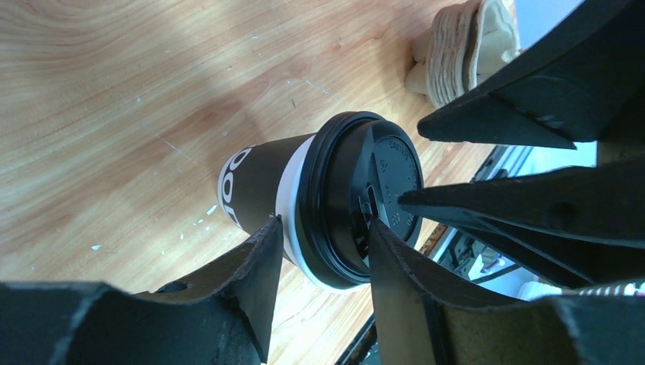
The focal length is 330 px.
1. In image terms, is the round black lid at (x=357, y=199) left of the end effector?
no
